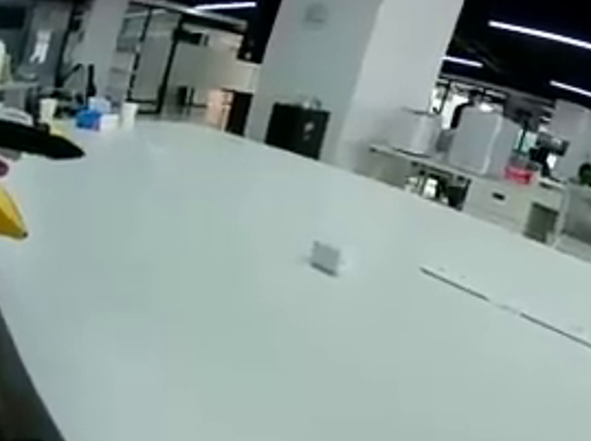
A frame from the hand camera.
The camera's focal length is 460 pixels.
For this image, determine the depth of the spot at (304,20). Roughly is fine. Approx. 317 centimeters
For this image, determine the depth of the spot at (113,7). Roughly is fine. Approx. 635 centimeters
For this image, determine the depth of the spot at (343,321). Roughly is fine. Approx. 49 centimeters
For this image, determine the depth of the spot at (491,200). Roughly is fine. Approx. 237 centimeters
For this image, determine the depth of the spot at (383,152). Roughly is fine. Approx. 294 centimeters
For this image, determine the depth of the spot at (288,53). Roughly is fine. Approx. 325 centimeters
